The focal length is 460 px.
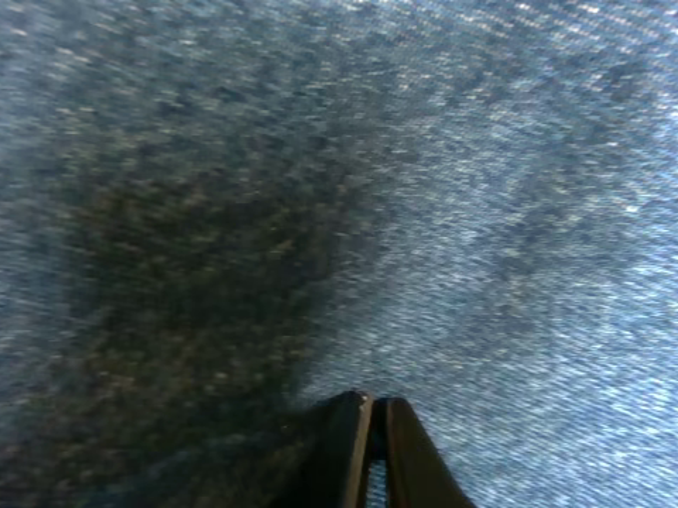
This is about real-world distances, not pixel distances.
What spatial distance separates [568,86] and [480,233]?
0.120 ft

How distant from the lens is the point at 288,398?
0.097 m

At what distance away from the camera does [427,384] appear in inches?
3.79

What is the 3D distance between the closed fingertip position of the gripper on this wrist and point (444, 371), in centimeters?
1.9

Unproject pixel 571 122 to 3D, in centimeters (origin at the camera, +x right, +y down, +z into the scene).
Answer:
(4.9, -2.8, 9.4)

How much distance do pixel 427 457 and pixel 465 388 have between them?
0.112 ft

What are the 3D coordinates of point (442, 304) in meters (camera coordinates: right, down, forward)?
(0.022, 0.011, 0.095)

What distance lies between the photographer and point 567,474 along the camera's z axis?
3.80 inches

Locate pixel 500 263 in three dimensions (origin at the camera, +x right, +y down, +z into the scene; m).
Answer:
(0.034, 0.002, 0.095)

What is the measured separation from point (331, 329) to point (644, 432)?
7.4cm

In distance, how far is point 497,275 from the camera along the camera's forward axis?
9.5cm

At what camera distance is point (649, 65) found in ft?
0.305

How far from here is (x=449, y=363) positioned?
96 millimetres

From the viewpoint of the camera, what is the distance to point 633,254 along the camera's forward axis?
0.312 feet

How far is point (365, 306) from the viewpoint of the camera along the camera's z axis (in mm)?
95

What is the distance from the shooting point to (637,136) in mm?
94

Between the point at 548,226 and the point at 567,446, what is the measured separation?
0.049 metres

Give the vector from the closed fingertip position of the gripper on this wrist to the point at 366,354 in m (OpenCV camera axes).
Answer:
(0.000, -0.013, 0.001)

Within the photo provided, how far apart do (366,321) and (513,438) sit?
0.135 feet
